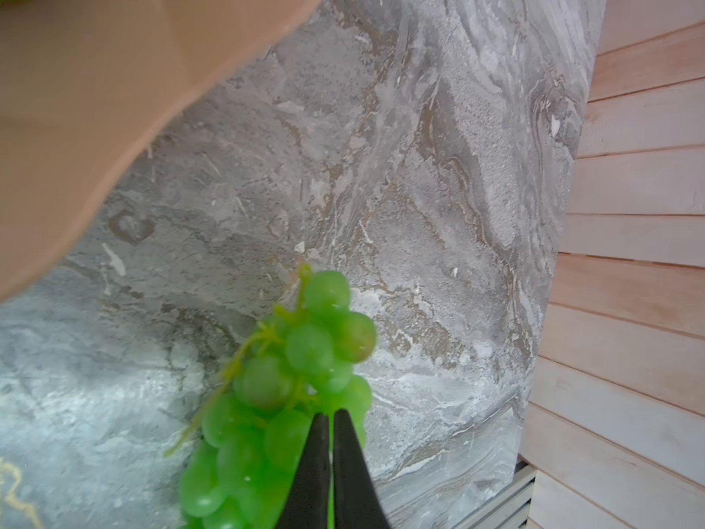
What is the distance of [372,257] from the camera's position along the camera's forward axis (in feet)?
0.614

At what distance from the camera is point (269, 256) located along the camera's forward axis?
144 millimetres

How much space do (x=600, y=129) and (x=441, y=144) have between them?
328 millimetres

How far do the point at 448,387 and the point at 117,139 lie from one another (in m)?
0.275

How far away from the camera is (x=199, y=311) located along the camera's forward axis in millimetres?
128

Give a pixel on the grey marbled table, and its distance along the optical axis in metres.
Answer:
(383, 159), 0.180 metres

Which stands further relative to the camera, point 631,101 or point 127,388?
point 631,101

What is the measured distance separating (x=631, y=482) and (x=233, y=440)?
480 mm

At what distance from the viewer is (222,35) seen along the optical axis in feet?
0.227

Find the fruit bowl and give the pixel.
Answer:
[41, 137]

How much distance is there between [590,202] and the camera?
0.409 metres

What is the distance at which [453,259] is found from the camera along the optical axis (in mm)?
241

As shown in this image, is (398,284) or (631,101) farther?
(631,101)

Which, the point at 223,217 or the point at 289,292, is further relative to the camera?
the point at 289,292

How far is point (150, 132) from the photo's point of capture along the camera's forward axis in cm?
6.5

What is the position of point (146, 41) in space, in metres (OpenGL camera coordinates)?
(-0.049, 0.050, -0.066)

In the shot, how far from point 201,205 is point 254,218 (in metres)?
0.024

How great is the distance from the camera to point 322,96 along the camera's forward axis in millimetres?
149

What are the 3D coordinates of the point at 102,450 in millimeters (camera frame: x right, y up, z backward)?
(-102, -71, -113)
